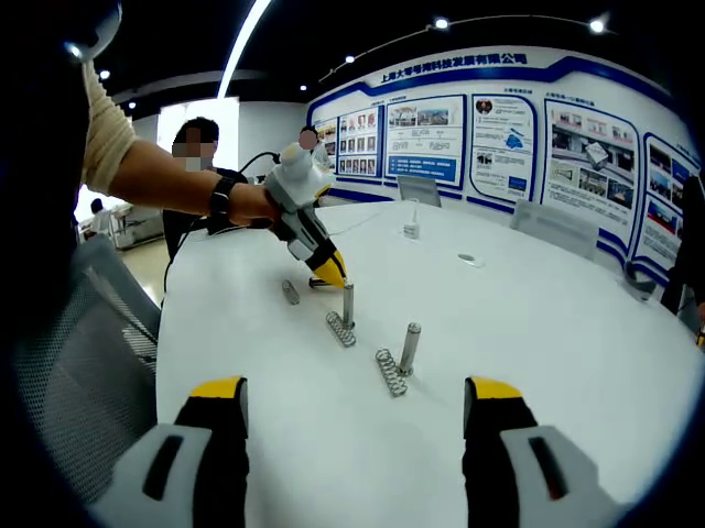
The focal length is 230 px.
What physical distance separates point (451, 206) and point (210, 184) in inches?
94.02

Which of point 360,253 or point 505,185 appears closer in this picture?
point 360,253

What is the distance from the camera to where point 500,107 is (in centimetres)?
139.5

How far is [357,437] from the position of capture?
14.5 centimetres

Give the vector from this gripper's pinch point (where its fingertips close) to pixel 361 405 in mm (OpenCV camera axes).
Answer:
(0, 50, 48)

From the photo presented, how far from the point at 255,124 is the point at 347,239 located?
4356 millimetres

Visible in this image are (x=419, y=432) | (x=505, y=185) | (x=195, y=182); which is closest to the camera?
(x=419, y=432)

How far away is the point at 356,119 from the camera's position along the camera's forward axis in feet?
9.650

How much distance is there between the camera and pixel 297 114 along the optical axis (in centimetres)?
383.7

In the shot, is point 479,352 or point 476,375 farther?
point 479,352

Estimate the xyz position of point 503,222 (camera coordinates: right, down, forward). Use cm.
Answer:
(136.1, -45.9, 180.4)

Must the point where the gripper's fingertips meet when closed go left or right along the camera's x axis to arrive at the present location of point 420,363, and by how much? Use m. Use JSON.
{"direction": "right", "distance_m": 0.061}

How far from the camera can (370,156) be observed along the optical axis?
2965 mm

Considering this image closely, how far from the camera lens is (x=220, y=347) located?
0.221 m

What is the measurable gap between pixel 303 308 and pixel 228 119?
4.501m

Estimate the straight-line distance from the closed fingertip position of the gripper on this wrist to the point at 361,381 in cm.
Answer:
8.2

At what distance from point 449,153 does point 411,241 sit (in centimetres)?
202.2

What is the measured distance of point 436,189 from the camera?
1.753 metres

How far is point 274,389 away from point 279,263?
0.291m

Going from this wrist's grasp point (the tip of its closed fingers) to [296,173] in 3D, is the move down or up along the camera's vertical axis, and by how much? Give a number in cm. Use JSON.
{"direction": "up", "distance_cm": 17.6}

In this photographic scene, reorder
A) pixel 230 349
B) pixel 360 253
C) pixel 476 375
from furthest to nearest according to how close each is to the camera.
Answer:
pixel 360 253, pixel 230 349, pixel 476 375

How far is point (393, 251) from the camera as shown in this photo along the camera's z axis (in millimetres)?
507

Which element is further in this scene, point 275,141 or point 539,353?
point 275,141

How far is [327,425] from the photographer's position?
154 millimetres

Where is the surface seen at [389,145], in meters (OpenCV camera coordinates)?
(0.419, -1.620, 2.637)

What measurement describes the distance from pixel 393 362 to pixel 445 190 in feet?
7.911

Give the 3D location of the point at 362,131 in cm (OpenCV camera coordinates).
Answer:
(9.2, -203.7, 291.4)
